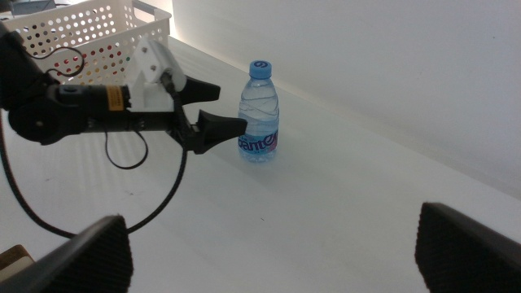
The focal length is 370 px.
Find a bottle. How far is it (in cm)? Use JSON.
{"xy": [259, 98], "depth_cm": 54.1}
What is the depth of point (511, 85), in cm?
55.2
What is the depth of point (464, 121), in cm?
62.3
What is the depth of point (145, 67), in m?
0.399
